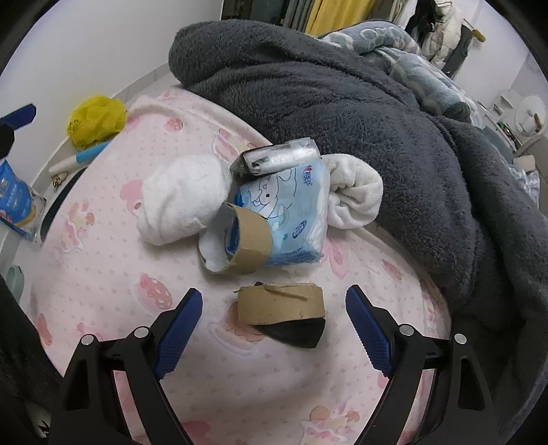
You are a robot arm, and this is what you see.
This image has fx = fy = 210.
[request] Kindly provide the distance between the blue tissue pack near column 291, row 211 and the surface at column 393, row 135. [m]
[reply] 0.135
[request] how far away is the surface at column 137, row 109 from the camera in this shot
[m]
[reply] 0.210
[request] Please tell me whether the surface at column 427, row 159 or the blue tissue pack near column 291, row 211 is farther from the camera.
[reply] surface at column 427, row 159
[request] In this image, is the pink sheet near column 102, row 274 over 0.2 m away from the camera? (yes/no)
[reply] No
[request] i need the depth for the surface at column 393, row 135
[m]
[reply] 0.160
[request] Where along the depth axis is the surface at column 316, row 355, counting from the camera in m?
[reply] 0.122
[request] In this image, is the surface at column 291, row 175 over 0.057 m away from the camera? (yes/no)
[reply] Yes
[request] what depth is the surface at column 287, row 288 at
[m]
[reply] 0.105
